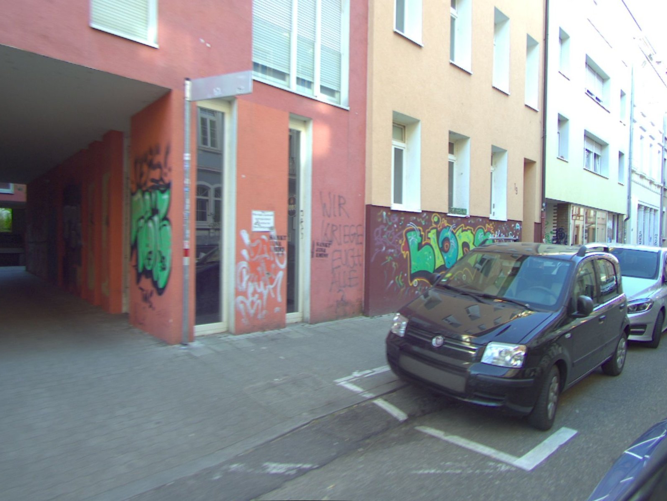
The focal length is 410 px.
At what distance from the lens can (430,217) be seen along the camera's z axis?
8871 millimetres

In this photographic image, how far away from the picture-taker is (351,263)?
292 inches

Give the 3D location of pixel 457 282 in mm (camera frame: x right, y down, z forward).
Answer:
(1355, 336, 4665)

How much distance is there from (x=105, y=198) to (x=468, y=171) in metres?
7.89

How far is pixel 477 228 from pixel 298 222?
17.6 ft

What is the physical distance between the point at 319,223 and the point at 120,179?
141 inches

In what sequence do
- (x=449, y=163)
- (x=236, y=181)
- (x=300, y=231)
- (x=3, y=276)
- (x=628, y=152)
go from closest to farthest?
1. (x=236, y=181)
2. (x=300, y=231)
3. (x=449, y=163)
4. (x=3, y=276)
5. (x=628, y=152)

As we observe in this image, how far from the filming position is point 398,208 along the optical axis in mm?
8105

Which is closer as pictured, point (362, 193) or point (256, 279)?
point (256, 279)

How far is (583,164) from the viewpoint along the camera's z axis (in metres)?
15.8

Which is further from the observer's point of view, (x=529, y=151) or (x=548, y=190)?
(x=548, y=190)

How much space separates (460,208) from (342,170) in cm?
386

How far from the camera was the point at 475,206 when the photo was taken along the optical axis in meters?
10.2

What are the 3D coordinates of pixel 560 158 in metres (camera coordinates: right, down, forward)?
(7.38, -2.88, 14.05)

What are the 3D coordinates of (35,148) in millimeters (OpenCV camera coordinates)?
(-6294, -2075, 8301)

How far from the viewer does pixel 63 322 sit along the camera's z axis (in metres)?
6.06

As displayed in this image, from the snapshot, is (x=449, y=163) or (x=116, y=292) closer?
(x=116, y=292)

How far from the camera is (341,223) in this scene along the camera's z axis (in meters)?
7.22

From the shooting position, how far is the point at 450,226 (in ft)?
30.9

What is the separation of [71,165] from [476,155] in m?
9.45

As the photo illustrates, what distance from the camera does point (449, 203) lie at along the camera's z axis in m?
9.32

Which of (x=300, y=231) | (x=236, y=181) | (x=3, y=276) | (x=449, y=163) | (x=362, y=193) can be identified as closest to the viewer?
(x=236, y=181)

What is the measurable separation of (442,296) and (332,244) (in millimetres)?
2987
